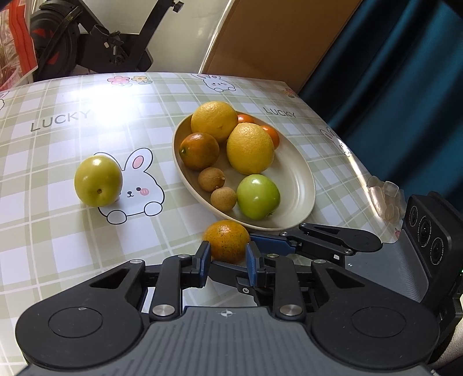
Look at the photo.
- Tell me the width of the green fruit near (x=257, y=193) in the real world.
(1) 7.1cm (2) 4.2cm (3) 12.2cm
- (2) 4.2cm
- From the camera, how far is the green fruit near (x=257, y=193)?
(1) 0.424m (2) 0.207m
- (2) 0.207m
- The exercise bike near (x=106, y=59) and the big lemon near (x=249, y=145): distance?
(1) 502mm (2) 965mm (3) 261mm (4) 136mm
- (2) 965mm
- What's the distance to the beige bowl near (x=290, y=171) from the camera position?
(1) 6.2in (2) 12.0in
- (2) 12.0in
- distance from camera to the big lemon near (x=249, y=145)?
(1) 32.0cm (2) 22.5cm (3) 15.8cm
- (2) 22.5cm
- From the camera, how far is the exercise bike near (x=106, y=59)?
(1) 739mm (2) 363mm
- (1) 739mm
